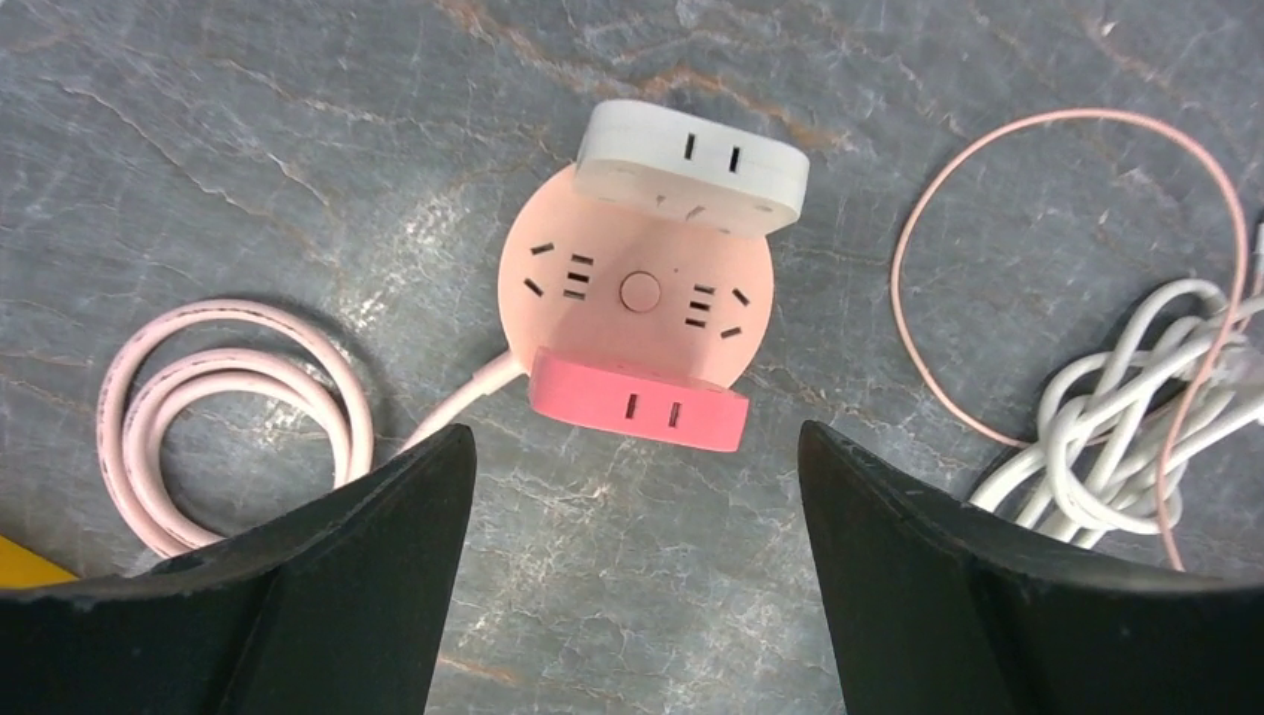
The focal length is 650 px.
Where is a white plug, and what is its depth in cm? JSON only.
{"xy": [672, 164], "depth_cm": 16.7}
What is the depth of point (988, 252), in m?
0.283
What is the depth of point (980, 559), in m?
0.074
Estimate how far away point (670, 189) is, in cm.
18.3
